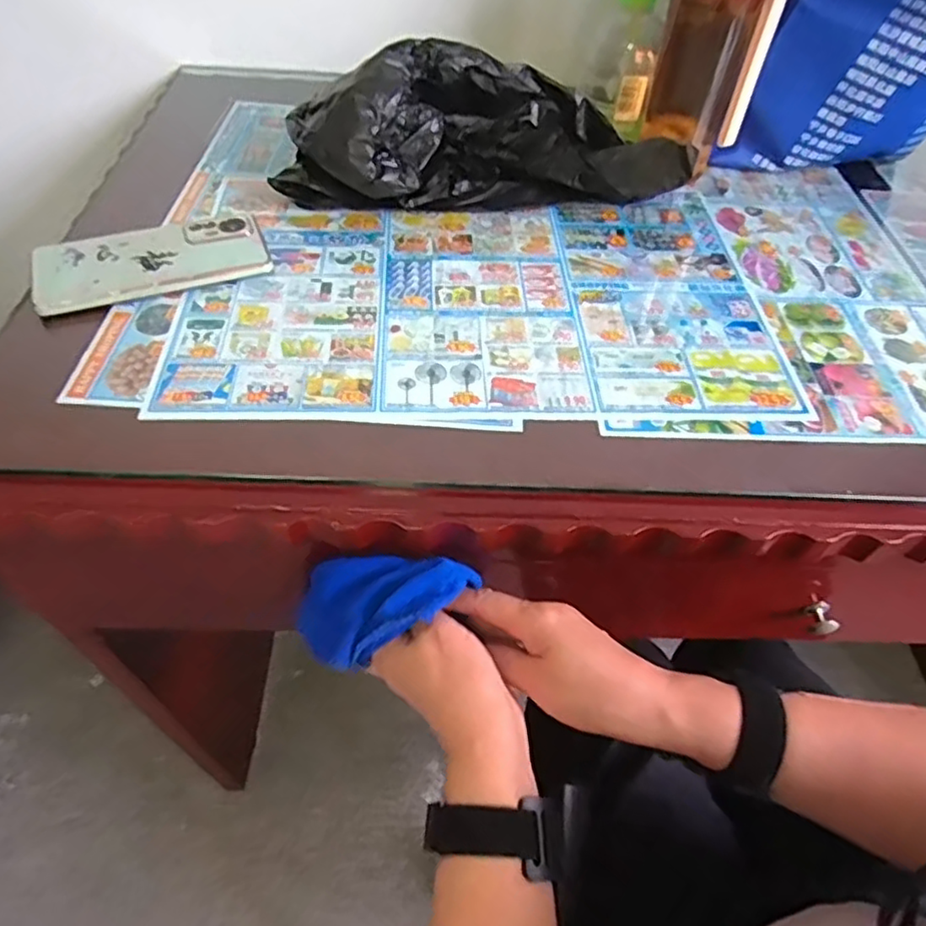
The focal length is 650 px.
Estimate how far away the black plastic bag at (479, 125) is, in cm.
54.7
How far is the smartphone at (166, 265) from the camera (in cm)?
48.6
